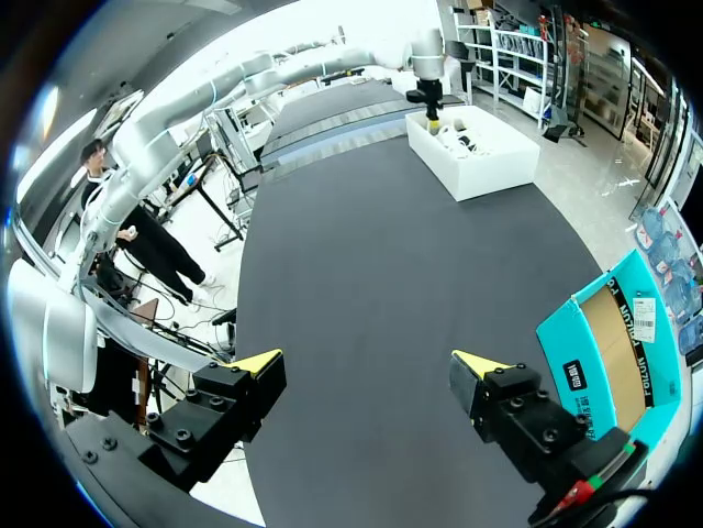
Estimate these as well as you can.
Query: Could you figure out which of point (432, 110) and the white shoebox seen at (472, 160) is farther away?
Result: That's point (432, 110).
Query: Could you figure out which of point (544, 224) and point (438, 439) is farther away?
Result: That's point (544, 224).
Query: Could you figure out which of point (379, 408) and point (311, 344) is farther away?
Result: That's point (311, 344).
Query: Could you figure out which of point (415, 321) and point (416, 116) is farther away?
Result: That's point (416, 116).
